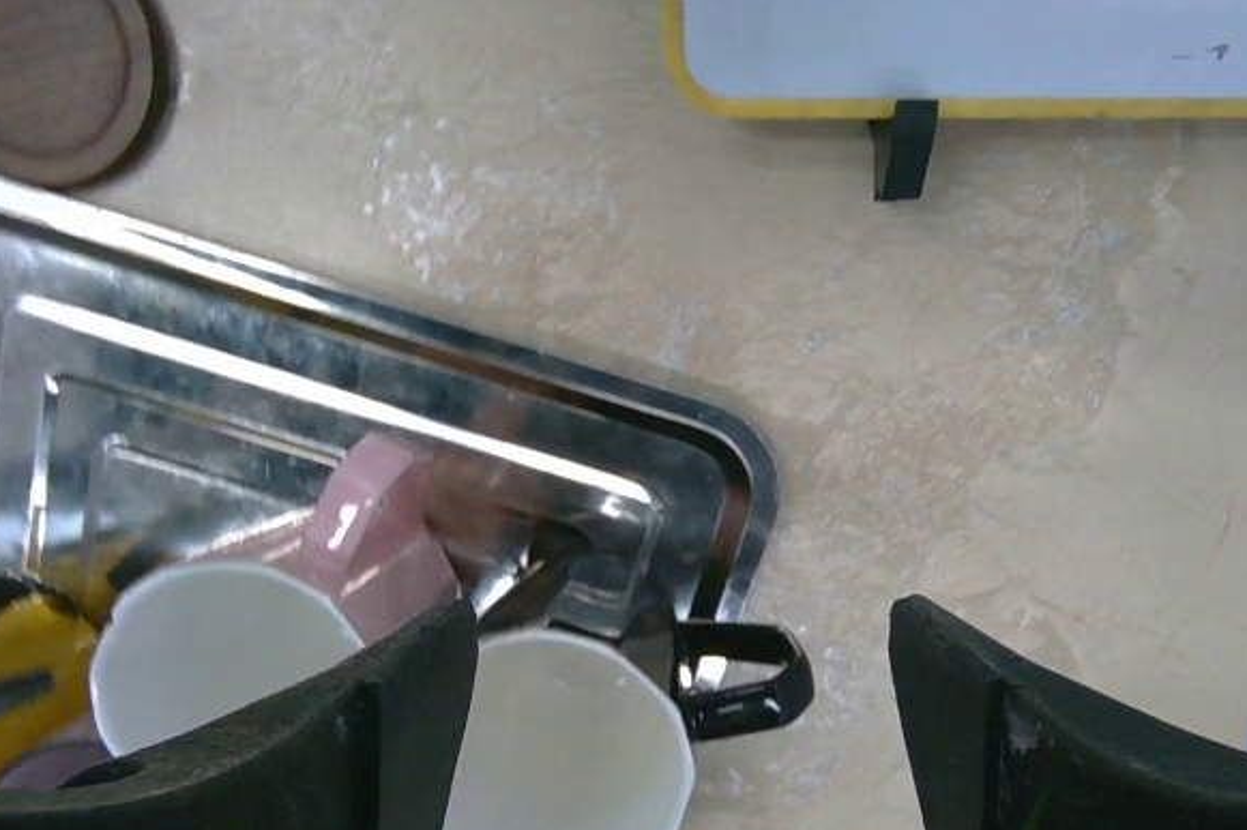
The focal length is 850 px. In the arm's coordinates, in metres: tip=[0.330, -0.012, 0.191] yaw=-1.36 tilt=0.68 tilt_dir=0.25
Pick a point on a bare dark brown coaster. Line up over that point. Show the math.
Bare dark brown coaster: pixel (76, 61)
Where the gripper would land: (701, 464)
Error right in the image: about -0.218 m
Error up in the image: about 0.144 m
Image right, in the arm's axes = (cos(yaw), sin(yaw)) = (cos(-1.36), sin(-1.36)) = (0.209, -0.978)
Image up, in the arm's axes = (-sin(yaw), cos(yaw)) = (0.978, 0.209)
Move = error right * image right + error up * image up = -0.218 * (0.209, -0.978) + 0.144 * (0.978, 0.209) = (0.095, 0.243) m
Goal = tip + move = (0.330, -0.012) + (0.095, 0.243) = (0.425, 0.231) m
Length of the move = sqrt(0.095^2 + 0.243^2) = 0.261 m
Lined up before moving (within 0.02 m)? 0.261 >= 0.02, so no
